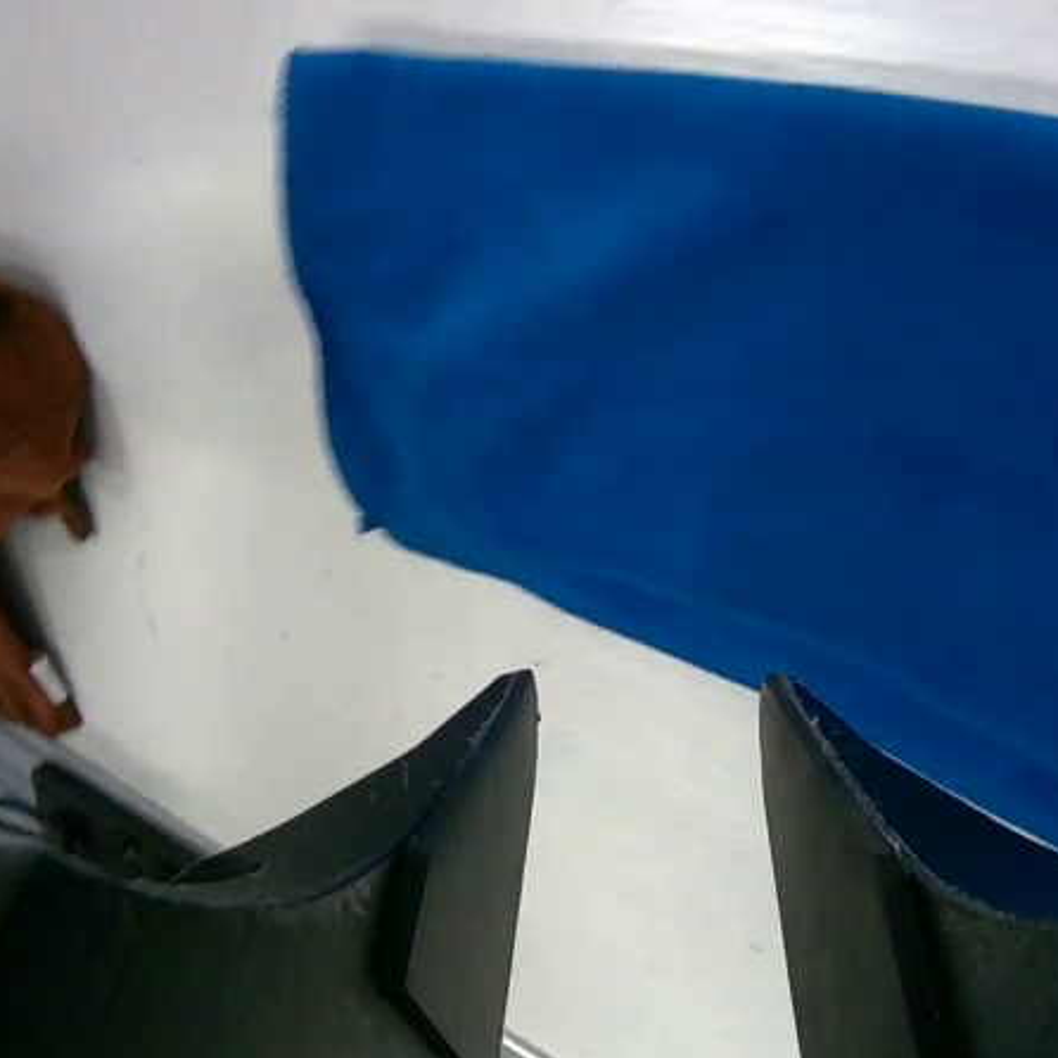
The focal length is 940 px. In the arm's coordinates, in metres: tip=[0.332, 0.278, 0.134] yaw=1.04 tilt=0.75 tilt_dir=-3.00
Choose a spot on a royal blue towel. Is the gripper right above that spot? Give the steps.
Royal blue towel: pixel (964, 416)
Spot straight below the gripper: (871, 534)
Offset right in the picture ~ 0.022 m
Offset up in the picture ~ 0.032 m
Picture right, in the arm's axes = (cos(yaw), sin(yaw)) = (cos(1.04), sin(1.04)) = (0.506, 0.862)
Picture up, in the arm's axes = (-sin(yaw), cos(yaw)) = (-0.862, 0.506)
Move = offset right * picture right + offset up * picture up = 0.022 * (0.506, 0.862) + 0.032 * (-0.862, 0.506) = (-0.016, 0.035) m
New position = tip + move = (0.332, 0.278) + (-0.016, 0.035) = (0.316, 0.313) m
Distance to move = sqrt((-0.016)**2 + 0.035**2) = 0.038 m
Lined up (within 0.02 m)? 0.038 >= 0.02, so no
